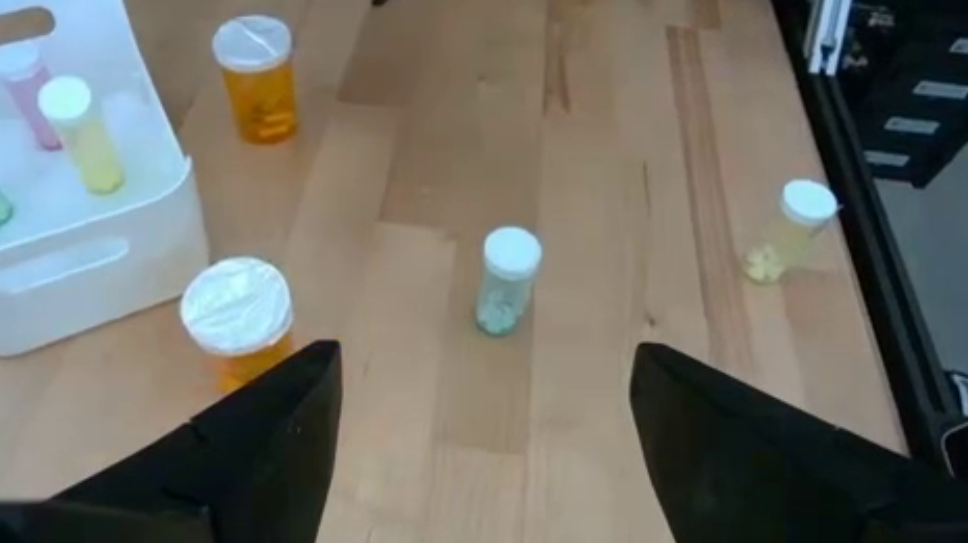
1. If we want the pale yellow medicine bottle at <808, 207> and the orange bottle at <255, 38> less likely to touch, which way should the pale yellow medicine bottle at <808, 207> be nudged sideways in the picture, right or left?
right
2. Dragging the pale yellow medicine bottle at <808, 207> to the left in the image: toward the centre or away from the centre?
toward the centre
